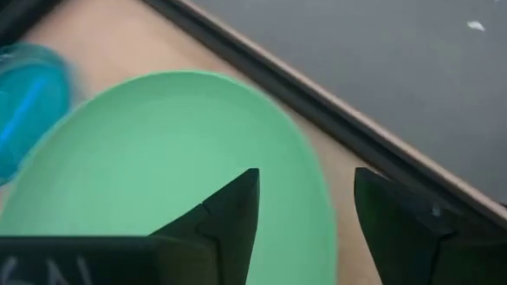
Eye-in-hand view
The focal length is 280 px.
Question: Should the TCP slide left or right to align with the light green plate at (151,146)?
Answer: left

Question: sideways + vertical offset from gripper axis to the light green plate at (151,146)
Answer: left: 12.0cm and down: 4.1cm

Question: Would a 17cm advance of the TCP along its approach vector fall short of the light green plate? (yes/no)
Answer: no

